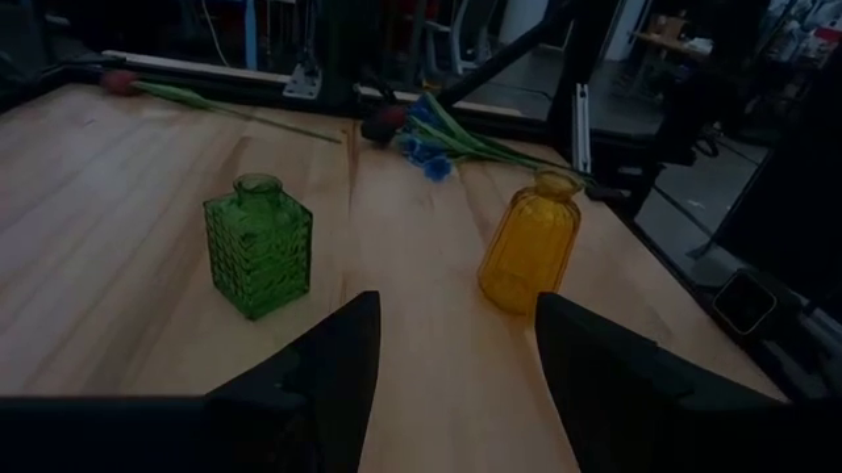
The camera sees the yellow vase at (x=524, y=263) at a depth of 32.8 cm.
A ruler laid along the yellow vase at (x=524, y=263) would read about 11.5 cm.
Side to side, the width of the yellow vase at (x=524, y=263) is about 5.8 cm.
